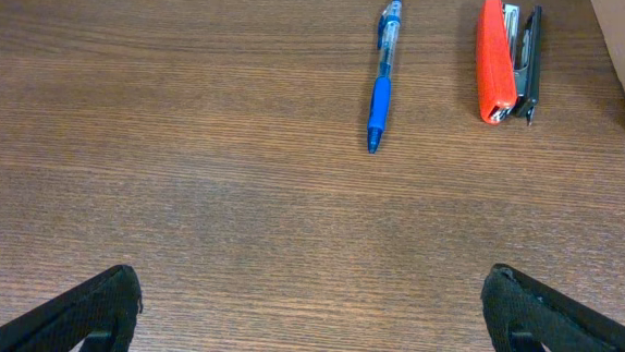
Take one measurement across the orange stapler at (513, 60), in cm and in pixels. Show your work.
Real size: about 4.1 cm
Opposite edges: (477, 59), (539, 62)
Size in pixels = sqrt((539 - 477)^2 + (62 - 59)^2) = 62 px
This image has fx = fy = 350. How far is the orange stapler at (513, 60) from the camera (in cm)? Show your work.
Depth = focal length * real size / size in pixels = 350 * 4.1 / 62 = 23.1 cm
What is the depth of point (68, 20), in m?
0.30
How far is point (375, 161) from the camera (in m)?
0.23
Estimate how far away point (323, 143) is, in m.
0.23
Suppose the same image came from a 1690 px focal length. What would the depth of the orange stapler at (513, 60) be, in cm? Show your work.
Depth = focal length * real size / size in pixels = 1690 * 4.1 / 62 = 111.8 cm
